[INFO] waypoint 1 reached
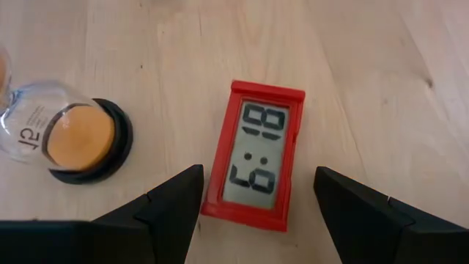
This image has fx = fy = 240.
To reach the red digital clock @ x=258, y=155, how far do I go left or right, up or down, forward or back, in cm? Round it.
0 centimetres left; 1 centimetre up; 0 centimetres back
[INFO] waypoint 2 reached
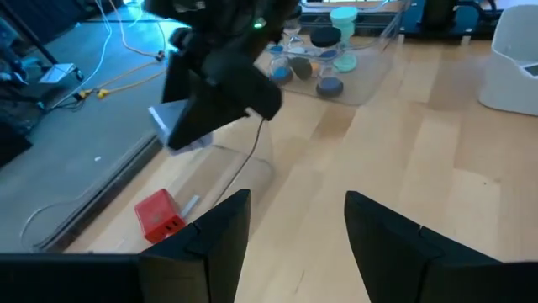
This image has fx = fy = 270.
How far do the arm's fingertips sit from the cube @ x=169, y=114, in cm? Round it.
21 centimetres
